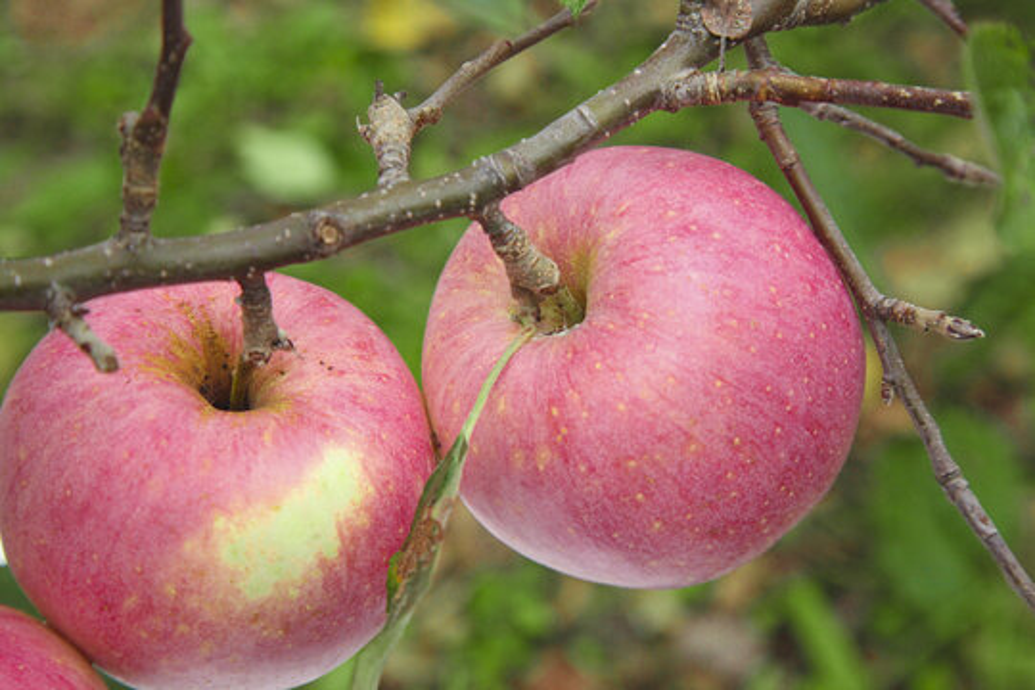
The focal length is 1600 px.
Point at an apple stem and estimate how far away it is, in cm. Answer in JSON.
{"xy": [529, 275], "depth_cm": 28.4}
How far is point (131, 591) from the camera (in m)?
0.265
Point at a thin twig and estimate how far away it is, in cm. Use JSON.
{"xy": [886, 342], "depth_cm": 28.7}
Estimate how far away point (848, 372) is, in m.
0.286
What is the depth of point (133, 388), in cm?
27.0
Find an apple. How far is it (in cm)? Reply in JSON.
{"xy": [652, 370], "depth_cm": 27.0}
